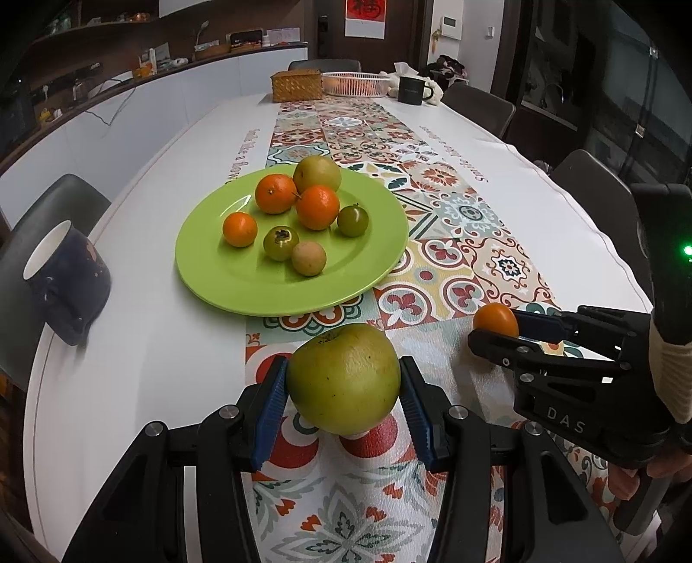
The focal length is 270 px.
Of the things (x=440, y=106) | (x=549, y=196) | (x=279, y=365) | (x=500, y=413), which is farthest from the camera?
(x=440, y=106)

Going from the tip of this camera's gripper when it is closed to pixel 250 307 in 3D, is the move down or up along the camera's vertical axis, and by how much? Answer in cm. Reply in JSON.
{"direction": "up", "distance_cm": 2.6}

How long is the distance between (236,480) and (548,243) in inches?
14.95

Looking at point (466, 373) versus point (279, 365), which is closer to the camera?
point (279, 365)

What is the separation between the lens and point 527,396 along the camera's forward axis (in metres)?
0.089

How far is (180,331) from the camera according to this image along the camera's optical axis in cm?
17.8

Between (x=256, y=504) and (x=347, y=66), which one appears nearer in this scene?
(x=256, y=504)

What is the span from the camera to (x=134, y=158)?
83.8 cm

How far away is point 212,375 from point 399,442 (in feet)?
0.422

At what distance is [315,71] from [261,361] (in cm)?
92.1

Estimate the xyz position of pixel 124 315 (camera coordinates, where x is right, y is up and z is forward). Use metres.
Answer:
(-0.201, -0.019, 0.183)

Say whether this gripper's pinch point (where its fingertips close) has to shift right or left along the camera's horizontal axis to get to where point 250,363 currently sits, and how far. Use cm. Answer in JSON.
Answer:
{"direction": "left", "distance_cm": 6.2}

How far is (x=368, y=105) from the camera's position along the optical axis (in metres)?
0.617

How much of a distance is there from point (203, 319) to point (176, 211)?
18.7cm

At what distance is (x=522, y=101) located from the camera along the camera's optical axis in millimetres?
1269

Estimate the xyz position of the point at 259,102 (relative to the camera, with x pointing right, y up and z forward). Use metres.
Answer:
(-0.276, 0.637, 0.683)

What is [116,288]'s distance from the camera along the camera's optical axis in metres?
0.202

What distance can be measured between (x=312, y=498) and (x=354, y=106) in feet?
2.618

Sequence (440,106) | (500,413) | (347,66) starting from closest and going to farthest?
(500,413) → (440,106) → (347,66)

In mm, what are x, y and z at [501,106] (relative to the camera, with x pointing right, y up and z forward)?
(476, 566, 542)

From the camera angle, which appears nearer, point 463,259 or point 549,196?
point 463,259

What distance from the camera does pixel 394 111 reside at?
1.938ft

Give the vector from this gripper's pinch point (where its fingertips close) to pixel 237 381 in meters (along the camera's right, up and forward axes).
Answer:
(-0.069, -0.022, 0.028)

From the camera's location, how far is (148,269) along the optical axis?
218 mm

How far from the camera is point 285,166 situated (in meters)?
0.295

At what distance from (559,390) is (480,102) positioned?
3.018 ft

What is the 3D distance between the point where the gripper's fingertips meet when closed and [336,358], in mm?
35
